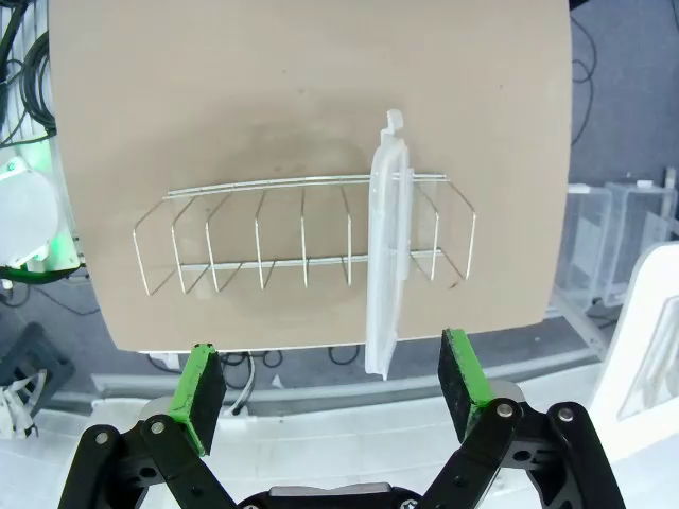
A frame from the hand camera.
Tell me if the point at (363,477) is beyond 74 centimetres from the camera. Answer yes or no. yes
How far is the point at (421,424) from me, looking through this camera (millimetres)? 1512 millimetres
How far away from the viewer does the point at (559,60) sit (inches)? 13.5 inches
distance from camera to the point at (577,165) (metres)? 1.277 metres
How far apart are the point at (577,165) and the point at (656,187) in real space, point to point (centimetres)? 43.2 centimetres
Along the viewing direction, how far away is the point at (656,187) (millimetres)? 1233 millimetres
